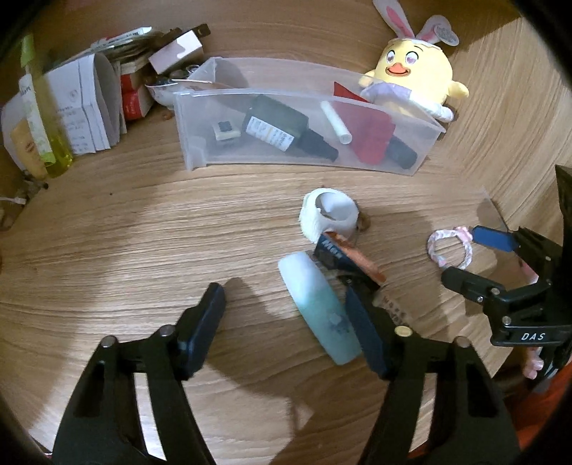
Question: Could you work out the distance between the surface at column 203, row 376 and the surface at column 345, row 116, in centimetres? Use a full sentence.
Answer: The segment joining the surface at column 203, row 376 and the surface at column 345, row 116 has a length of 21.0cm.

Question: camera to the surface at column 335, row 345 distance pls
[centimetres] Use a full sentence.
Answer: From the viewpoint of this photo, the surface at column 335, row 345 is 10.5cm away.

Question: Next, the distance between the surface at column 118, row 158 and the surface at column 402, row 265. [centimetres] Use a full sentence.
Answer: The 3D distance between the surface at column 118, row 158 and the surface at column 402, row 265 comes to 30.9cm.

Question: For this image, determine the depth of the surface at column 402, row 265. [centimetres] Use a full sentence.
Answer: The z-distance from the camera to the surface at column 402, row 265 is 15.2cm.

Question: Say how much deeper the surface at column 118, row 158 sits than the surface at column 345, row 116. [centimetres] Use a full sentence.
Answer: The front-to-back separation from the surface at column 345, row 116 back to the surface at column 118, row 158 is 3.0cm.

